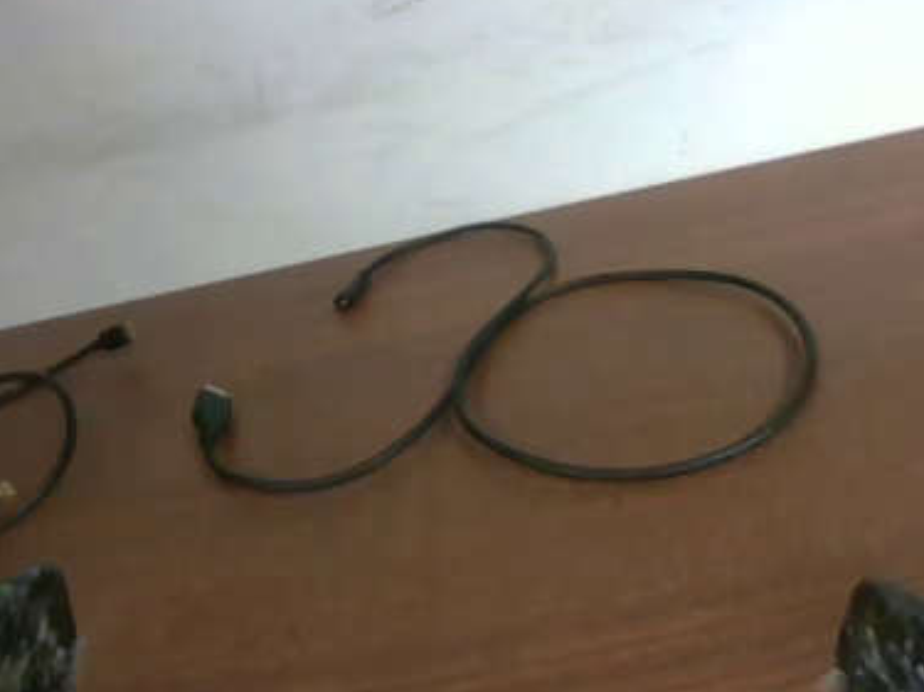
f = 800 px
Which way to the small plug seen at (210, 412) from the tool tip, left or right?
A) left
B) right
Answer: A
how far forward along the approach axis is the small plug seen at (210, 412) relative to the finger tips
A) 61.8cm
B) 31.8cm
C) 16.3cm
D) 120.1cm
Answer: B
